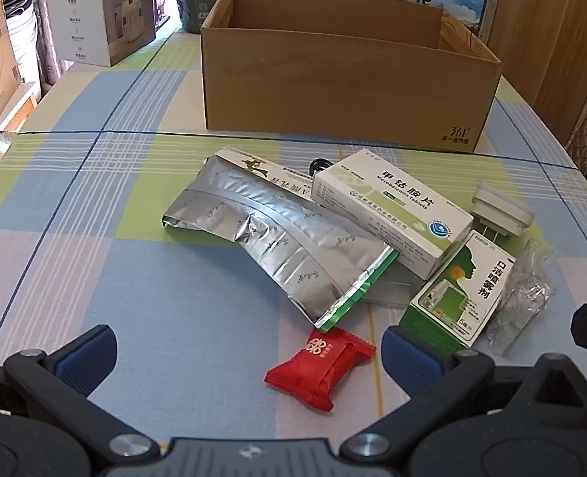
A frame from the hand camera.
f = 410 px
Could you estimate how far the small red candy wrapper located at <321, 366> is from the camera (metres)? 0.246 metres.
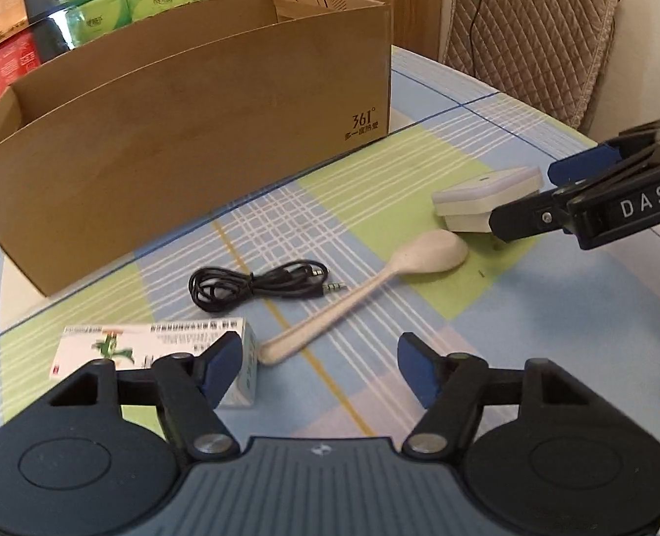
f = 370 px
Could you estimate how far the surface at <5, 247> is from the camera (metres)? 0.176 metres.
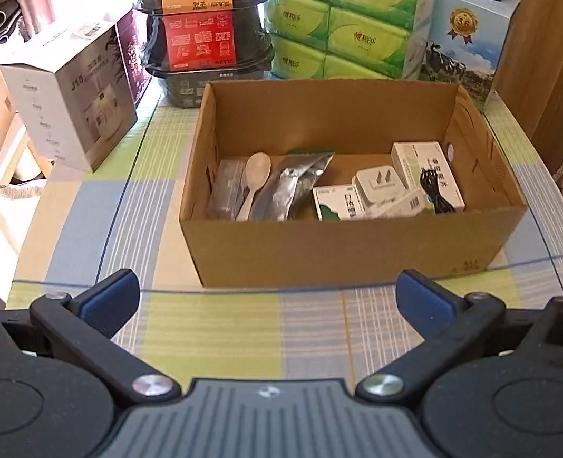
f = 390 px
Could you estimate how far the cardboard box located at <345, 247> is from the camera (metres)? 0.365 metres.
